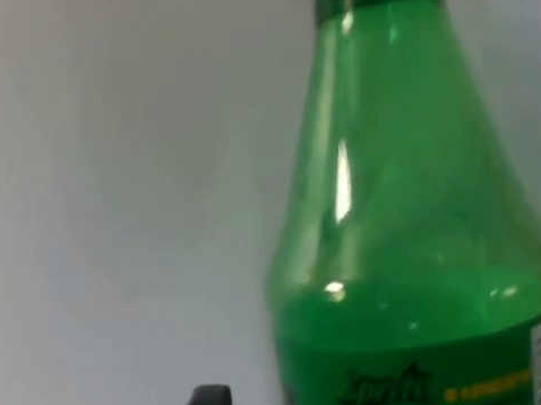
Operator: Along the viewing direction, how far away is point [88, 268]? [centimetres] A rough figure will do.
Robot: 18
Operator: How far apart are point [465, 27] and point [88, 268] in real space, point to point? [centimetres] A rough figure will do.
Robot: 11
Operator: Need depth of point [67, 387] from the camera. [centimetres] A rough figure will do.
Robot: 18
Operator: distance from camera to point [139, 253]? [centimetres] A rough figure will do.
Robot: 18
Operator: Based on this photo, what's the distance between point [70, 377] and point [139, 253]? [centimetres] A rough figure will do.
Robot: 4
